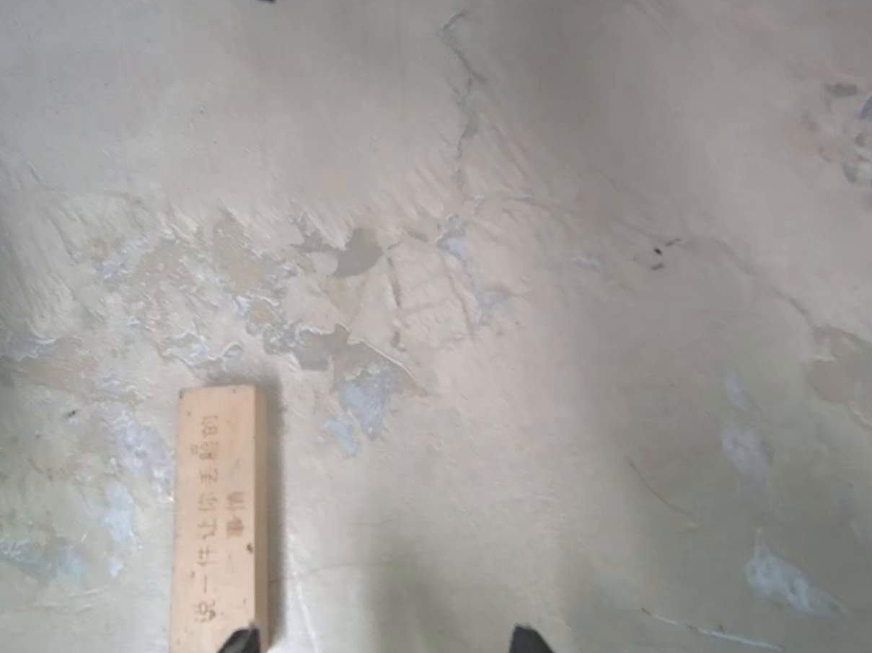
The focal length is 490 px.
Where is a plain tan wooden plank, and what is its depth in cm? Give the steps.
Location: (221, 434)
Opposite edges: (175, 527), (266, 527)
Apparent span = 266 − 175 = 91 px
Actual span ≈ 2.6 cm
Depth = focal length × actual span / apparent span = 490 × 2.6 / 91 = 14.0 cm
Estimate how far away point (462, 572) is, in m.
0.150
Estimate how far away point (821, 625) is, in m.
0.143
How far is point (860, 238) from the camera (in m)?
0.168
